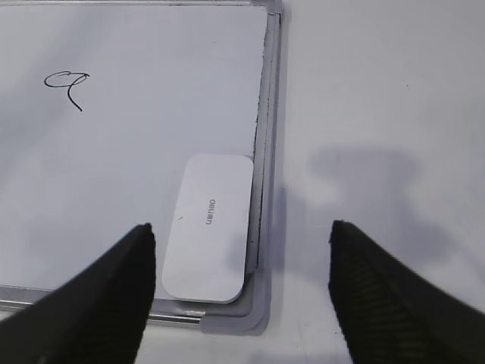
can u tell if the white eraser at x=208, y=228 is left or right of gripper I'm going with left.
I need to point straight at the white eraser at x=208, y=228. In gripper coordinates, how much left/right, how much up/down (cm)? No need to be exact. Move 2 cm left and 9 cm down.
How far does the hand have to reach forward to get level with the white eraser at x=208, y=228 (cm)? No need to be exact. 15 cm or so.
